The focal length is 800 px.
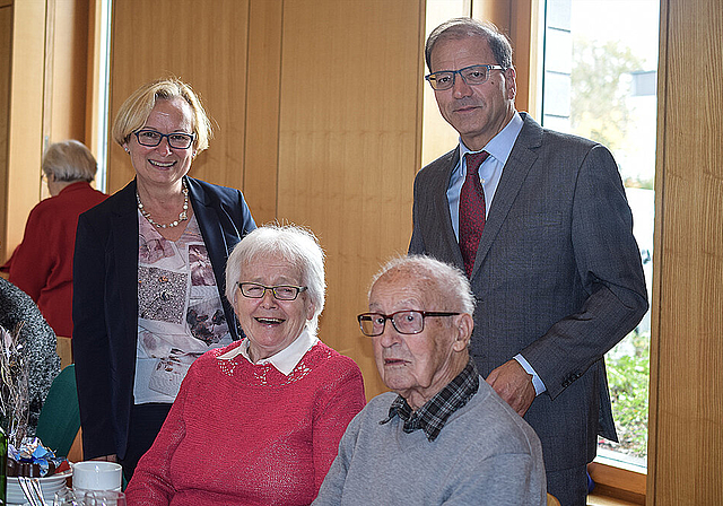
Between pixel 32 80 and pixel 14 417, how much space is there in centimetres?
452

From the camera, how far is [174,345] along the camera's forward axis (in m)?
2.44

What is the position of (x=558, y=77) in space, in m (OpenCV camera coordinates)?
(0.78, -0.70, 3.19)

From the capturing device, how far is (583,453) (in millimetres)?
1977

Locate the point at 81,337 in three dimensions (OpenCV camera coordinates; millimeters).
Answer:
(-853, 257, 2443)

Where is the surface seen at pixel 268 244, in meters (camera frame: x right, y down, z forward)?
(-0.26, -0.02, 2.20)

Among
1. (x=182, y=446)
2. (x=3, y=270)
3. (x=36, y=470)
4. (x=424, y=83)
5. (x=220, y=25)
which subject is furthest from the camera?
(x=3, y=270)

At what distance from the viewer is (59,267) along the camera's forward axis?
4375mm

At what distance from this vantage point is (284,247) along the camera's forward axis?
2195mm

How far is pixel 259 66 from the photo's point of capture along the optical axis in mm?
4105

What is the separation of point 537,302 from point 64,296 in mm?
3211

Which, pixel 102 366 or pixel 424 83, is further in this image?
pixel 424 83

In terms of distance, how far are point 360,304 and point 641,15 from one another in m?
1.64

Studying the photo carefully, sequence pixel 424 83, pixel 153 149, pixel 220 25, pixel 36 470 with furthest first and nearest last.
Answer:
pixel 220 25, pixel 424 83, pixel 153 149, pixel 36 470

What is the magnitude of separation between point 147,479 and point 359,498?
70cm

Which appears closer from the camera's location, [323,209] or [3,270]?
[323,209]

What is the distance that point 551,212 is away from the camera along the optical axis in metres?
1.92

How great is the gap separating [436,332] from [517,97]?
1.87 metres

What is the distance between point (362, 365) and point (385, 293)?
1.94 metres

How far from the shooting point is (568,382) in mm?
1858

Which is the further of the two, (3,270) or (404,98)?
(3,270)

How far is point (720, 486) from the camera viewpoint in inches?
86.1

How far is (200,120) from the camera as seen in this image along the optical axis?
2609mm
